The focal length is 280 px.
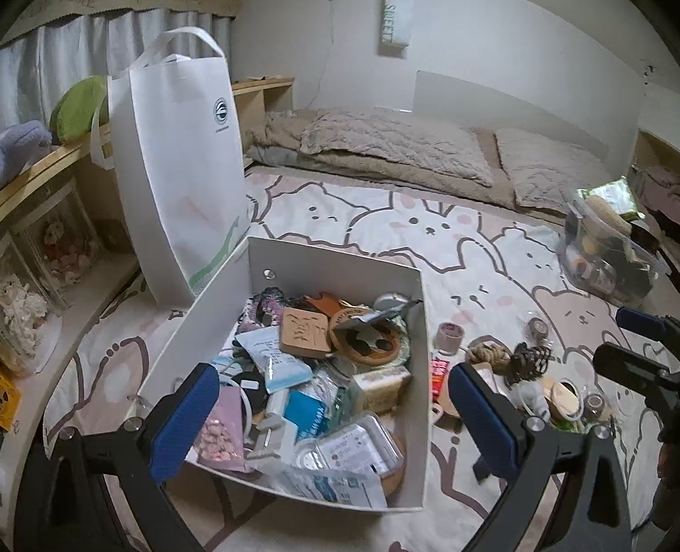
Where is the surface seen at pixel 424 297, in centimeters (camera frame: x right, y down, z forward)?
(10.6, 2.6, 33.5)

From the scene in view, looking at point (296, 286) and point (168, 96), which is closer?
point (168, 96)

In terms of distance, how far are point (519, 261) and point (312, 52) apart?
3.899 feet

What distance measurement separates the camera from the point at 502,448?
61 mm

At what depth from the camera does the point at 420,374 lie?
272 mm

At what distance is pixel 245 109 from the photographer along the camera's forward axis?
847 millimetres

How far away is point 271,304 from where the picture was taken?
1.294 ft

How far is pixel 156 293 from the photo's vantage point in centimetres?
38.2

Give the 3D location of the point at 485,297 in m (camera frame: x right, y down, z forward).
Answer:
(0.290, 0.041, 0.495)

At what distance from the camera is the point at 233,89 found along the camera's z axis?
25.08 inches

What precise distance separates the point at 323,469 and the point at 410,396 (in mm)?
132

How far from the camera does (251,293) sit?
0.44 meters

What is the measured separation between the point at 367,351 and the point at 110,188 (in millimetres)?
514

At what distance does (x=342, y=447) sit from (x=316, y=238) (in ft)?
1.43

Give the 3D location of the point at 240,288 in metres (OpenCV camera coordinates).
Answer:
(-0.150, 0.018, 0.396)

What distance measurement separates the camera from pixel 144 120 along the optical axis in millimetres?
222

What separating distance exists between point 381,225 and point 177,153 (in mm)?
485

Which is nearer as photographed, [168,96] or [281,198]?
[168,96]

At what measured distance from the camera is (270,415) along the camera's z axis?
25.3cm

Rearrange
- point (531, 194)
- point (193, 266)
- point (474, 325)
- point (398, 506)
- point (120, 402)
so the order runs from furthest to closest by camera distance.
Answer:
point (531, 194) > point (474, 325) > point (193, 266) > point (120, 402) > point (398, 506)

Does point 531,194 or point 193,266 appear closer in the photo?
point 193,266

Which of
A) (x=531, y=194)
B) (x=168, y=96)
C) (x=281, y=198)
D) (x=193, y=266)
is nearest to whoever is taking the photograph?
(x=168, y=96)

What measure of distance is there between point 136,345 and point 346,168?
30.80 inches
